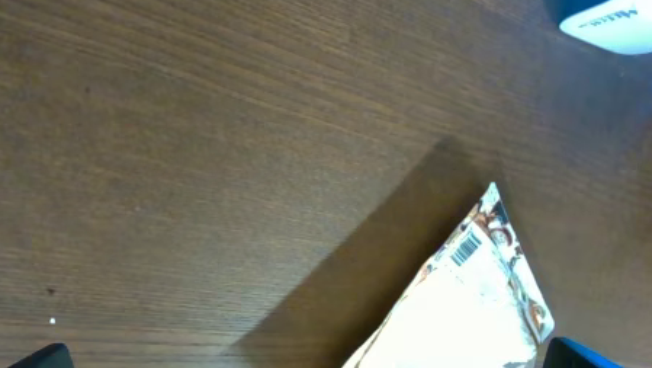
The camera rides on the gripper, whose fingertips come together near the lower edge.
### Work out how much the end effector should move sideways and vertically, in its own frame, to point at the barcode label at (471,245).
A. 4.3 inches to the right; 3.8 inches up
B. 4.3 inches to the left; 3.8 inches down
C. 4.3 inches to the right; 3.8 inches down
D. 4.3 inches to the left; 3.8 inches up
C. 4.3 inches to the right; 3.8 inches down

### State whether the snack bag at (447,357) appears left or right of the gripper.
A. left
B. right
B. right

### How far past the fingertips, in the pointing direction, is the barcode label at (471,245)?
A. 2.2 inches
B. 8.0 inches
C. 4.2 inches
B. 8.0 inches

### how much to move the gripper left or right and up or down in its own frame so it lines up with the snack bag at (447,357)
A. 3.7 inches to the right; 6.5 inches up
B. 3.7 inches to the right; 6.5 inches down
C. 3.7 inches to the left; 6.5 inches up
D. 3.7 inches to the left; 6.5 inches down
B. 3.7 inches to the right; 6.5 inches down

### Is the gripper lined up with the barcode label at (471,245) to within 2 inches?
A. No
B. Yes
A. No

